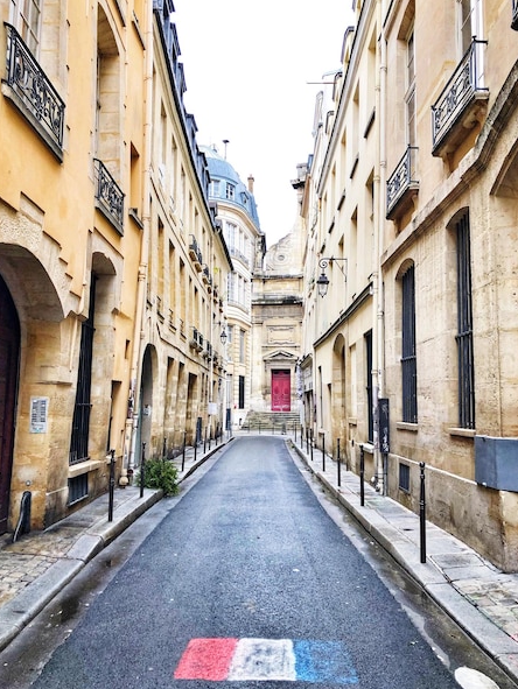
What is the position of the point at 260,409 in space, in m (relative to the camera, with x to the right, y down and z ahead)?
(0.13, 4.82, 42.11)

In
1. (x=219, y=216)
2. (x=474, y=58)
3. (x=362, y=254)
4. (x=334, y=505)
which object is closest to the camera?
(x=474, y=58)

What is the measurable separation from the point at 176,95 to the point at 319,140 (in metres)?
9.94

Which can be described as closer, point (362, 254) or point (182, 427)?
point (362, 254)

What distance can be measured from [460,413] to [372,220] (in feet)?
23.0

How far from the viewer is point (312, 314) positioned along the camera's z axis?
89.2 ft

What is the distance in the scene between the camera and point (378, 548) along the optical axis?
6.86 m

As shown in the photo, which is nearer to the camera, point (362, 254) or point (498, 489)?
point (498, 489)

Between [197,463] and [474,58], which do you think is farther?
[197,463]

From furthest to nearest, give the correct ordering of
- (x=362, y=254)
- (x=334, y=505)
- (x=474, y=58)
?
(x=362, y=254) > (x=334, y=505) > (x=474, y=58)

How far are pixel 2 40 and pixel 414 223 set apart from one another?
227 inches

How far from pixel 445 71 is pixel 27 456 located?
733 centimetres

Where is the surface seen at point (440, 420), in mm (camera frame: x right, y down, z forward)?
(2358, 985, 7412)

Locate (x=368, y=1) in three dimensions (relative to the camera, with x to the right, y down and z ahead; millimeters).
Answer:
(2504, -7872, 12997)

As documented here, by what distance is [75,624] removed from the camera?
14.5 ft

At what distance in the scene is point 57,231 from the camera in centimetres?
685

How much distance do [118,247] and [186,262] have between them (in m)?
9.44

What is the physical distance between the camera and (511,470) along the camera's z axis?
5464 mm

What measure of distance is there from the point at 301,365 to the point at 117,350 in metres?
22.0

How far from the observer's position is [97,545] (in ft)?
21.1

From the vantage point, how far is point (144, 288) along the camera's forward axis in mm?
11498

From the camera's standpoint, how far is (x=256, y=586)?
5302 millimetres

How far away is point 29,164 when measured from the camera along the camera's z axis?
597cm
